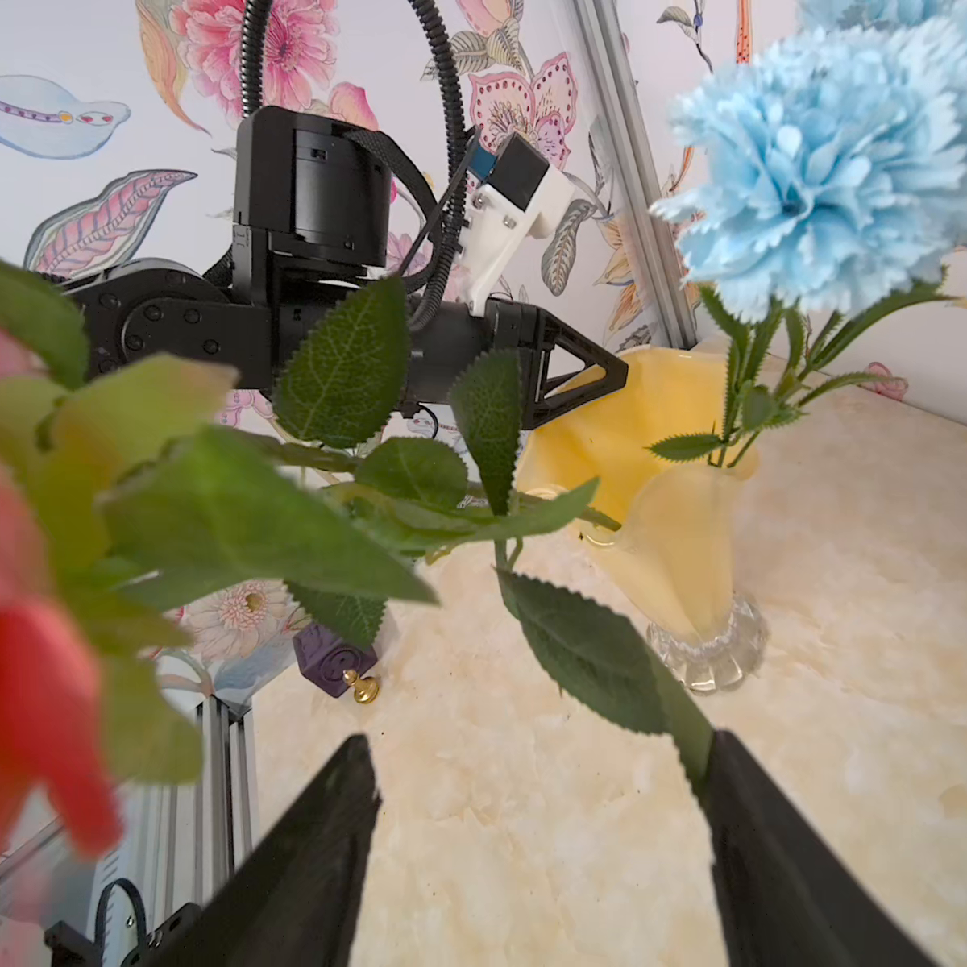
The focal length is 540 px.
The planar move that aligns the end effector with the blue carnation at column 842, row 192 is 6.7 centimeters to the right and 8.4 centimeters up.
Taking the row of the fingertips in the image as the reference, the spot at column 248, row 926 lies below it.
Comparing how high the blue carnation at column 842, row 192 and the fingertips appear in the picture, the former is higher.
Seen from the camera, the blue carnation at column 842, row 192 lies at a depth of 12.0 centimeters.
